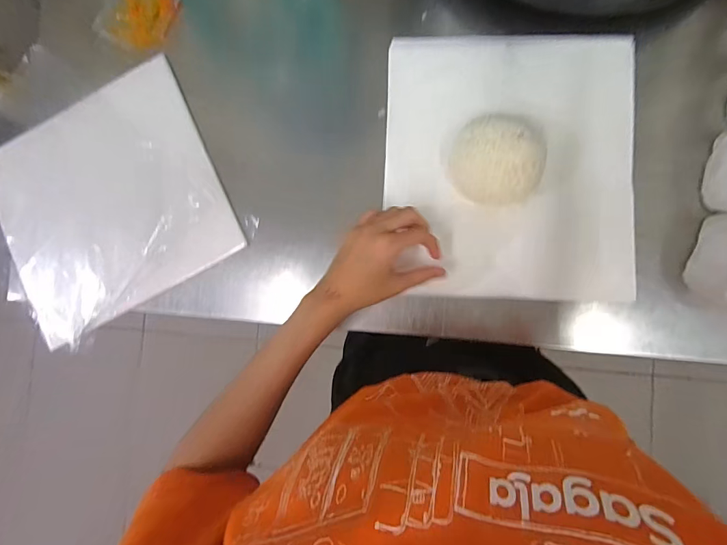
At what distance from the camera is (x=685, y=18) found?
45.8 centimetres

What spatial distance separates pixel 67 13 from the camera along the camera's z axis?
1.589 ft

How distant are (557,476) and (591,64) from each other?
408mm

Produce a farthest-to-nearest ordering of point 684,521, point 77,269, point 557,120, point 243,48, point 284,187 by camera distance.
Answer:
point 284,187
point 243,48
point 77,269
point 557,120
point 684,521

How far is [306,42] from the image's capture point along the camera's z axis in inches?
26.41

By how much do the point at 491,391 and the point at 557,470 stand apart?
125 mm

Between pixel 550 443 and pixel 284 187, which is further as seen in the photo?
pixel 284 187

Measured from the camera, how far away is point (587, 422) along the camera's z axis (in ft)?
0.81

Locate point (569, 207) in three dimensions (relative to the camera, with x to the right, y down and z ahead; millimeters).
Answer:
(212, -68, 421)

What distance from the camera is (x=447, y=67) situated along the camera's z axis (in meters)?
0.44

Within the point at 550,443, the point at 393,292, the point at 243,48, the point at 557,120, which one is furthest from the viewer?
the point at 243,48

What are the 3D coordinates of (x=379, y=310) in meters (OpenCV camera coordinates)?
(0.018, 0.040, 0.443)

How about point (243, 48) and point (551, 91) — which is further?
point (243, 48)

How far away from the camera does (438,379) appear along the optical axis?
0.34 metres

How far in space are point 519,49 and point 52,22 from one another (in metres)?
0.56

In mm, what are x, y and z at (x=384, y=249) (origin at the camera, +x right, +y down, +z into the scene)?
(18, -21, 355)

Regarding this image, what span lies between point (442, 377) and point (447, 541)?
160 millimetres

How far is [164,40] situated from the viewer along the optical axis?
0.47 m

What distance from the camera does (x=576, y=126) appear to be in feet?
1.38

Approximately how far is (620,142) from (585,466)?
0.35 meters

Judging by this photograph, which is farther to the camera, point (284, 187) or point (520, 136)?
point (284, 187)

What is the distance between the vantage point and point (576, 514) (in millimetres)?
186

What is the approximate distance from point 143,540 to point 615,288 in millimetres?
455
